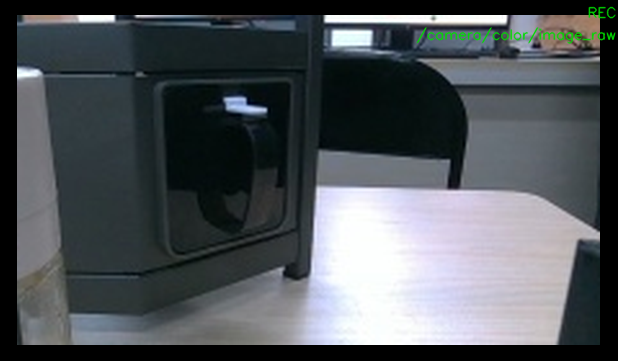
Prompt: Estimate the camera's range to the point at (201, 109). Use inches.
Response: 10.2 inches

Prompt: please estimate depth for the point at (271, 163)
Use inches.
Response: 10.9 inches

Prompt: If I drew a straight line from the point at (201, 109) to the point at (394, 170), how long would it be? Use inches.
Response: 40.2 inches

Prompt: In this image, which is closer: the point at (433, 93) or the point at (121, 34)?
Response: the point at (121, 34)

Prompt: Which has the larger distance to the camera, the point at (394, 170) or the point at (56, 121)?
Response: the point at (394, 170)

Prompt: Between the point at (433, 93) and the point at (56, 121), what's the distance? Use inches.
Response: 30.4 inches

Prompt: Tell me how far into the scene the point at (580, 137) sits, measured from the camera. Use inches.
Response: 65.6 inches

